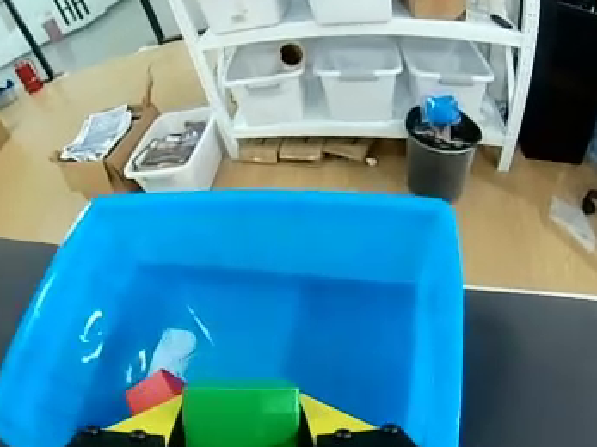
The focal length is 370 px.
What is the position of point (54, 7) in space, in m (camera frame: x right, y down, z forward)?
(-2.280, -2.267, 2.527)

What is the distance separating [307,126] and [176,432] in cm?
132.3

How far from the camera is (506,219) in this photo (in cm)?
109.8

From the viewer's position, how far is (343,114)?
1279mm

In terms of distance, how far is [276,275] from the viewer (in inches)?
9.20

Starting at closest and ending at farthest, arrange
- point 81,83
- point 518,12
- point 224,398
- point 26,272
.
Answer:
point 224,398 < point 26,272 < point 518,12 < point 81,83

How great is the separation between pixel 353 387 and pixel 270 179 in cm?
125.3

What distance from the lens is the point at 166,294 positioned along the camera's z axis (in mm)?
237

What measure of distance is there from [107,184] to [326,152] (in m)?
0.891

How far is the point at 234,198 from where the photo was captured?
192mm

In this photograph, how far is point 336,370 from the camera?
19.0cm

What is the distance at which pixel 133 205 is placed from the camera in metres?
0.209

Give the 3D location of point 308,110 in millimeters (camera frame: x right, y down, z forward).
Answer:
(46, -432, 1350)

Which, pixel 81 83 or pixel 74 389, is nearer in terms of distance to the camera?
pixel 74 389

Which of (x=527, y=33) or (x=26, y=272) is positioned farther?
(x=527, y=33)

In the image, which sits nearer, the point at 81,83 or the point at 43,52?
the point at 81,83

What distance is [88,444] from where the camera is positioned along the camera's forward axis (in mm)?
65

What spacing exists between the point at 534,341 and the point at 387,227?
119 mm

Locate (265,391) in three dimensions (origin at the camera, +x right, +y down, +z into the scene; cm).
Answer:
(-0.8, 4.6, 9.2)

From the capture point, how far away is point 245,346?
206 mm

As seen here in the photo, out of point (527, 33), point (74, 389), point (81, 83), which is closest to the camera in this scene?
point (74, 389)

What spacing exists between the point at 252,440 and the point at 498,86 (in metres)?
1.524

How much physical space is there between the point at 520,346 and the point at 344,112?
119.1 centimetres
